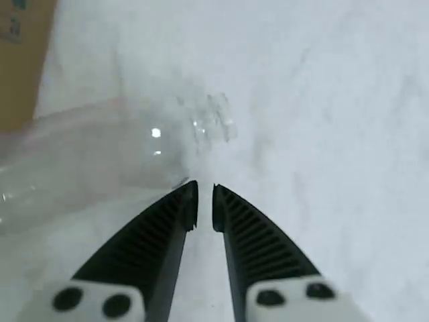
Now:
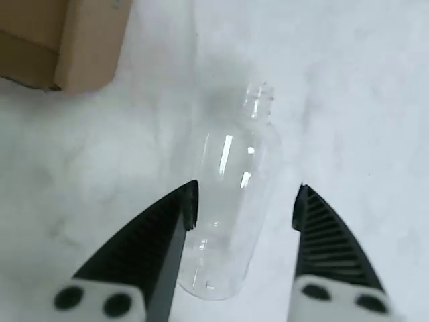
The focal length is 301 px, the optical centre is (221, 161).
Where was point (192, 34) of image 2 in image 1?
[121, 71]
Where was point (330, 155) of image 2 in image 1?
[292, 191]
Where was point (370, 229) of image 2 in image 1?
[355, 279]
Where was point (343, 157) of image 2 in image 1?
[307, 193]
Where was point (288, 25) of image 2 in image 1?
[224, 55]
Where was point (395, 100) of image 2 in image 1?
[352, 123]
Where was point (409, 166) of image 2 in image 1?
[384, 196]
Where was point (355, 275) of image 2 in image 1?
on the gripper
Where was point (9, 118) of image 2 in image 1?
out of view
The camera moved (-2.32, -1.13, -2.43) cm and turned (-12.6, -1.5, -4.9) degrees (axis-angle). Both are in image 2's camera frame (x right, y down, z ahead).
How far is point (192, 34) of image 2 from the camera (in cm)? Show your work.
In image 1: (121, 71)
Lens distortion: small
Without the rotation = (121, 71) rotated by (12.6, 1.5, 4.9) degrees = (132, -15)
Shift in x = 132 − 192 = -60 px
Pixels from centre = 132 − 221 = -89 px
Depth = (focal length × move right − pixels from centre × move ahead) / shift = (301 × (-2.32) − (-89) × (-2.43)) / (-60) = (-698.32 − 216.27) / (-60) = -914.59 / (-60) = 15.2 cm
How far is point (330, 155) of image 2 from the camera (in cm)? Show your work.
In image 1: (292, 191)
Lens distortion: small
Without the rotation = (292, 191) rotated by (12.6, 1.5, 4.9) degrees = (300, 131)
Shift in x = 300 − 330 = -30 px
Pixels from centre = 300 − 221 = 79 px
Depth = (focal length × move right − pixels from centre × move ahead) / shift = (301 × (-2.32) − 79 × (-2.43)) / (-30) = (-698.32 − (-191.97)) / (-30) = -506.35 / (-30) = 16.9 cm
